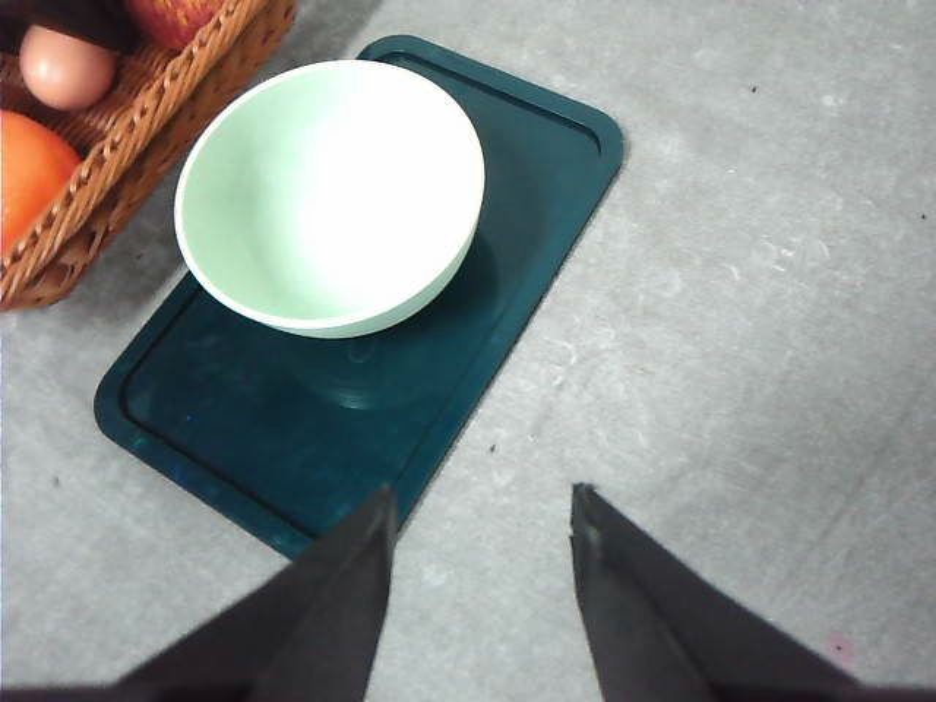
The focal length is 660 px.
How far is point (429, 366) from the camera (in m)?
0.31
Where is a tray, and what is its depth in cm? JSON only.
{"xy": [278, 424], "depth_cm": 31.0}
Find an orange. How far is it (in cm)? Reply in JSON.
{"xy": [37, 160], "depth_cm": 31.0}
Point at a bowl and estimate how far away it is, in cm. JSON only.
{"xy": [329, 193], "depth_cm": 33.8}
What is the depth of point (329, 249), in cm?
33.4
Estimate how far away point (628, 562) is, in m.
0.09
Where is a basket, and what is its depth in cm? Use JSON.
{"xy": [167, 94], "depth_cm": 31.3}
